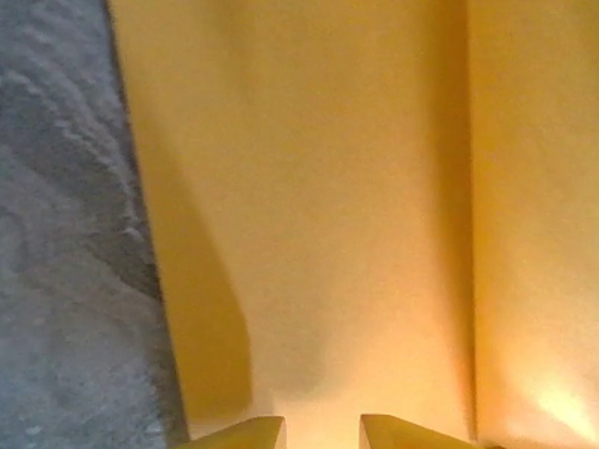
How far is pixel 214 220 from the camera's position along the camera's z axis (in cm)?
7.3

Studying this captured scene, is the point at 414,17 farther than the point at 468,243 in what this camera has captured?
No

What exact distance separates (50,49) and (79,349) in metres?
0.036

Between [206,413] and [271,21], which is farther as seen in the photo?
[206,413]

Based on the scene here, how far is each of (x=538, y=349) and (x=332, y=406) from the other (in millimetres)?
39

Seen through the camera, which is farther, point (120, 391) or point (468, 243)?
point (468, 243)

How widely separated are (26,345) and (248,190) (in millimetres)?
31

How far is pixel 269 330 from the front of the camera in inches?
3.33

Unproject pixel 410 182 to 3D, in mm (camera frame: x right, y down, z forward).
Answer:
(16, -6, 86)

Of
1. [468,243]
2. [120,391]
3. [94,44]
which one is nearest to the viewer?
[94,44]

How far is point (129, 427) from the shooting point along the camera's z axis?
0.081 metres

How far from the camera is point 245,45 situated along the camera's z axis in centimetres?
6.6

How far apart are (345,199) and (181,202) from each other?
23mm

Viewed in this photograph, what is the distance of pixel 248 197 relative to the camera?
0.073m

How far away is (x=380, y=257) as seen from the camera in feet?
0.291

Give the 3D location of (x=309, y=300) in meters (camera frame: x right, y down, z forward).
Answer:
(0.002, 0.011, 0.086)

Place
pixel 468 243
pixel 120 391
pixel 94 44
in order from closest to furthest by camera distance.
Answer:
pixel 94 44 < pixel 120 391 < pixel 468 243

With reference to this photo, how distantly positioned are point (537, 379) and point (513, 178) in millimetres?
39

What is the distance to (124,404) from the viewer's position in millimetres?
79

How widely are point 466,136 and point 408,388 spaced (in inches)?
1.81

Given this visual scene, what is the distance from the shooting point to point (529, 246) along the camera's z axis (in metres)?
0.099

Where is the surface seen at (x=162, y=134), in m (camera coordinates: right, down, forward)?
(-0.015, -0.010, 0.065)

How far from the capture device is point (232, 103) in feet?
0.222
